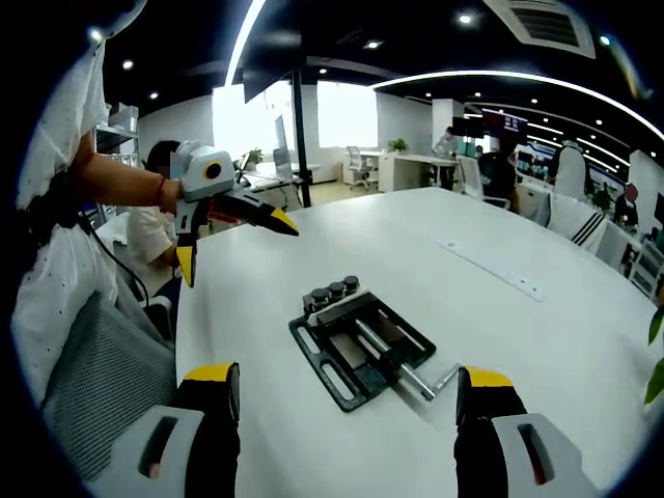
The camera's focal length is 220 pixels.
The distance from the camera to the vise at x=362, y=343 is 23.8cm.
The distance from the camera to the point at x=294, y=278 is 40.3cm.
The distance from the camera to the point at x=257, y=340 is 27.4cm.
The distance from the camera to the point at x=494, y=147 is 173.3cm.
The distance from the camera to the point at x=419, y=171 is 388.6cm.
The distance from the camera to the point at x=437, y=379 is 21.4cm.
